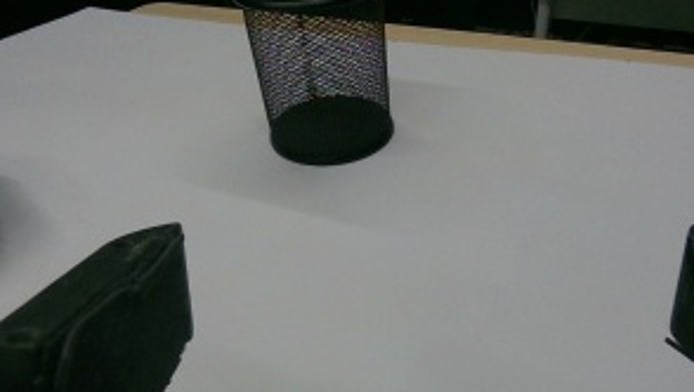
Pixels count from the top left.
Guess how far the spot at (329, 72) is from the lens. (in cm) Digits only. 28.5
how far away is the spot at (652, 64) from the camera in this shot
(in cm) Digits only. 38.9
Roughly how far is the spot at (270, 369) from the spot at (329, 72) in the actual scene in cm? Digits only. 16.0
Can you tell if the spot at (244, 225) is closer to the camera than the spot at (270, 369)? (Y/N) N
